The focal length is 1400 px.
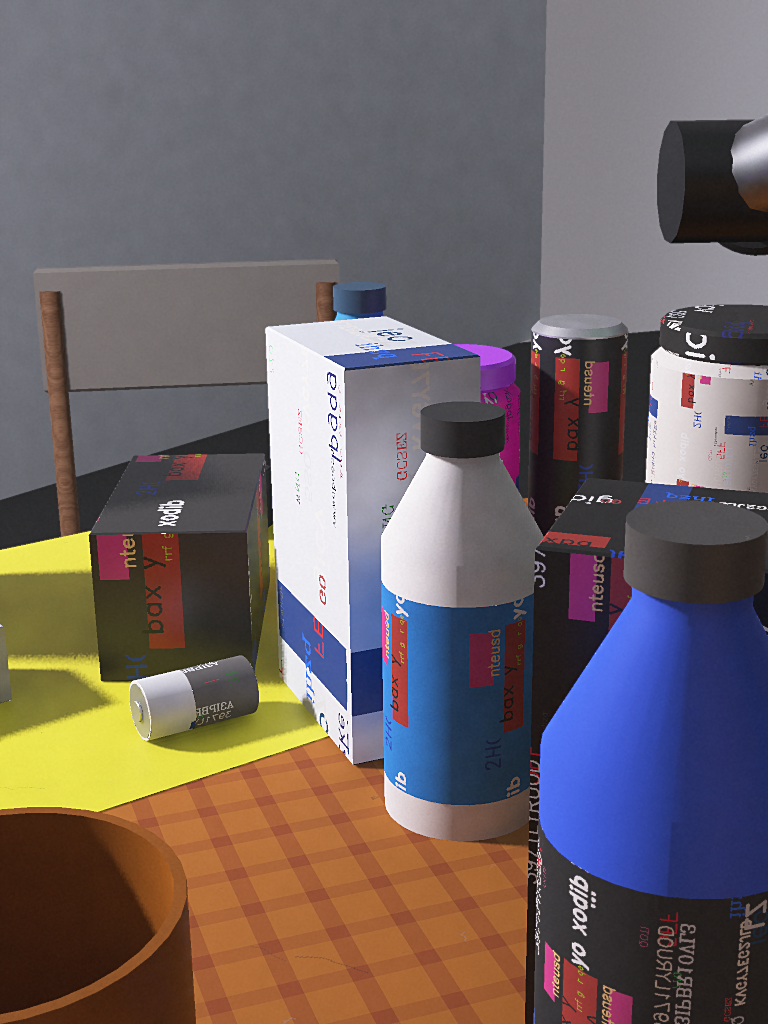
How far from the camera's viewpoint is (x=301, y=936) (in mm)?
464

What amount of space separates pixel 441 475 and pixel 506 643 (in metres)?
0.064

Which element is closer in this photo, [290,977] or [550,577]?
[550,577]

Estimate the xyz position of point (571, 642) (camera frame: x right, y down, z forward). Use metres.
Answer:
(0.049, 0.034, 0.366)

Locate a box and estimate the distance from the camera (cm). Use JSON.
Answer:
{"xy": [346, 499], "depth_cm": 53.7}

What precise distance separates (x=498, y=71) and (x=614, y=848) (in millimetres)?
5216

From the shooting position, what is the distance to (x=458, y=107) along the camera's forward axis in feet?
16.591

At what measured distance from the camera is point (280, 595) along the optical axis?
0.635m

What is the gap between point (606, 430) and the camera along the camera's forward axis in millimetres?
771

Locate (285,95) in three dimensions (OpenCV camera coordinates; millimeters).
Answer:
(-304, -1286, 4338)

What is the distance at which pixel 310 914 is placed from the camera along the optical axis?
0.476 metres

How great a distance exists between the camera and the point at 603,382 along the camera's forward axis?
2.498 feet

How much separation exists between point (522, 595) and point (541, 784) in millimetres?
179

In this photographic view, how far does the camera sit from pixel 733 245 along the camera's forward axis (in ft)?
3.202

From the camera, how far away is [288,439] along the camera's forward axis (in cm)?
59.4

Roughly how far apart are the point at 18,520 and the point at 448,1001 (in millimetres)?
3298

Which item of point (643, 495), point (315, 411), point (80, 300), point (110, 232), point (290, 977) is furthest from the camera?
point (110, 232)

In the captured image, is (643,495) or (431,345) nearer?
(643,495)

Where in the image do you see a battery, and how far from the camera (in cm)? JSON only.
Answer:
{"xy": [193, 697], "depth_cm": 59.2}
